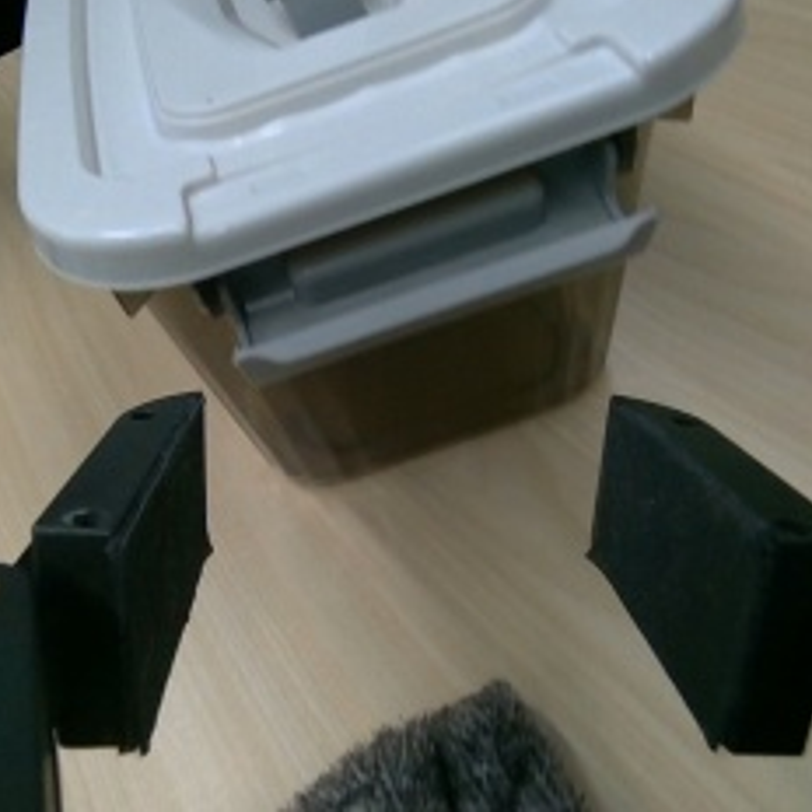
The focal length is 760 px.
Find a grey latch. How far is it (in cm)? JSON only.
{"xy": [320, 12], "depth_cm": 20.3}
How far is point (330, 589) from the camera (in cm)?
23.9
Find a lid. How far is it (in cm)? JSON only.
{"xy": [243, 120], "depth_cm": 17.1}
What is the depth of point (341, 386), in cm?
21.5
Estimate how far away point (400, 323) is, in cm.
15.4
